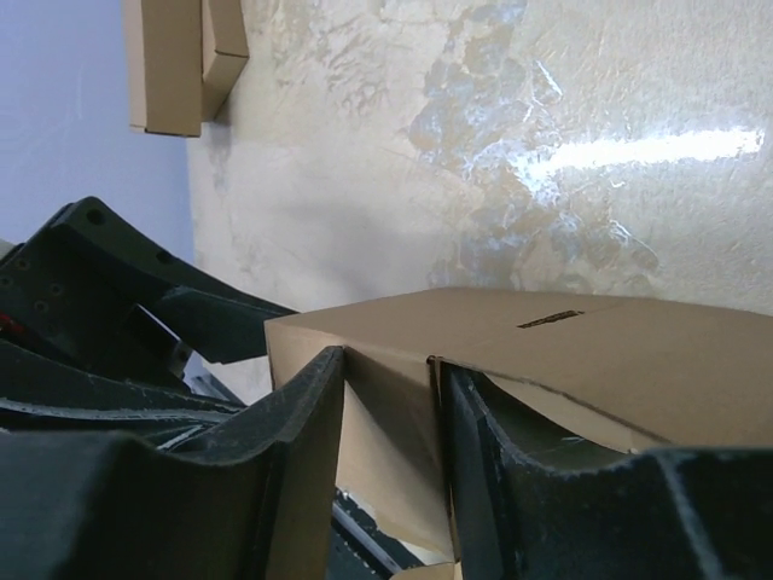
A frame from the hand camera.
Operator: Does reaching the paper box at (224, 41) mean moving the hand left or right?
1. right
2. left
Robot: 2
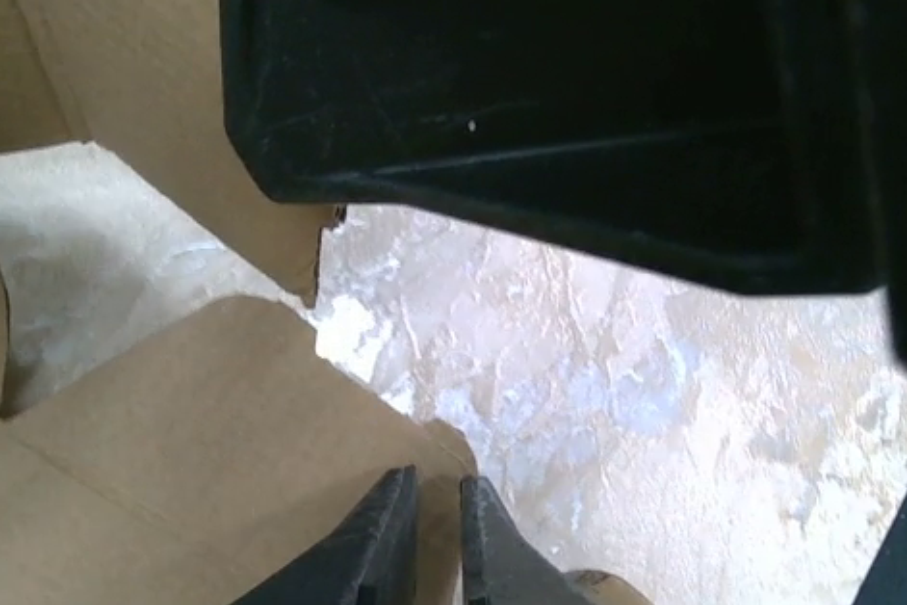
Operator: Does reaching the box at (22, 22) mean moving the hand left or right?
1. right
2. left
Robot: 2
